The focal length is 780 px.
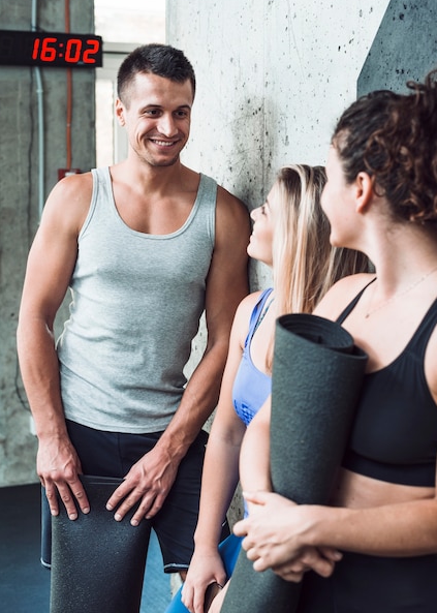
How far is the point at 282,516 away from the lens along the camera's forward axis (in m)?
1.03

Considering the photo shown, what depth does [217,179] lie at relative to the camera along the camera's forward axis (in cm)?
230

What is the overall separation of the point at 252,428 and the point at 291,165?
55 cm

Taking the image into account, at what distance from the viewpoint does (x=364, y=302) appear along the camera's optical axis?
3.83ft

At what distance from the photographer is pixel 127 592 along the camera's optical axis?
194 centimetres

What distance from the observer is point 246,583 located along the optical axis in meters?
1.14

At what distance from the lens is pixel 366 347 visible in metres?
1.08

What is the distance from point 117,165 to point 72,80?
2.02 meters

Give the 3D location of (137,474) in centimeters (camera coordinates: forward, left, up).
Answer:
(194, 20, -42)

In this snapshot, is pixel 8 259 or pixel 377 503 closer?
pixel 377 503

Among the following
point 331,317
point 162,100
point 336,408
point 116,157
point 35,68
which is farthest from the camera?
point 116,157

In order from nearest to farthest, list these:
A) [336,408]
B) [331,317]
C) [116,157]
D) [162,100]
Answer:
[336,408]
[331,317]
[162,100]
[116,157]

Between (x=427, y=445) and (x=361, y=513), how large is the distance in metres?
0.12

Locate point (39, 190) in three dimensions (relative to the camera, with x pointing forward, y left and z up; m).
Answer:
(3.88, 0.90, 0.58)

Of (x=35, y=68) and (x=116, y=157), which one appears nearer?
(x=35, y=68)

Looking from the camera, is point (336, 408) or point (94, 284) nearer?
point (336, 408)

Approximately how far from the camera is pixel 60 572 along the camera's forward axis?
6.37 feet

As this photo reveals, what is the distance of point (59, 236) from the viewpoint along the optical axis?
76.9 inches

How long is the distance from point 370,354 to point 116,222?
40.6 inches

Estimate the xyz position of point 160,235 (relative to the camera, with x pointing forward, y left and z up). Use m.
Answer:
(1.95, 0.15, 0.18)

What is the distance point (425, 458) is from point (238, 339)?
68 cm

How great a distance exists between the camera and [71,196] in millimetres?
1962

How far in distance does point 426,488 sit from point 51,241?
4.04ft
